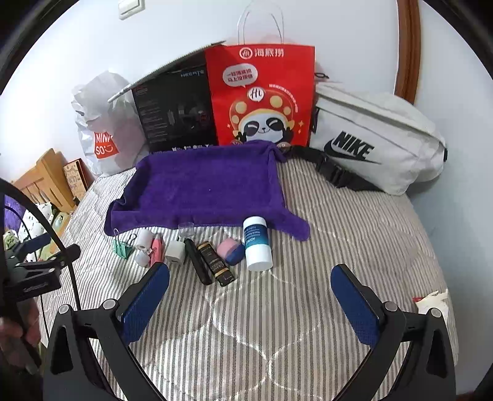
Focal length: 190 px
**At a 2.5 centimetres opening, is the bottle too wide for the gripper fingers?
(A) Yes (B) No**
(A)

**Relative to the camera, is the bottle closer or farther than the towel seen at (x=203, y=188)?
(A) farther (B) closer**
(B)

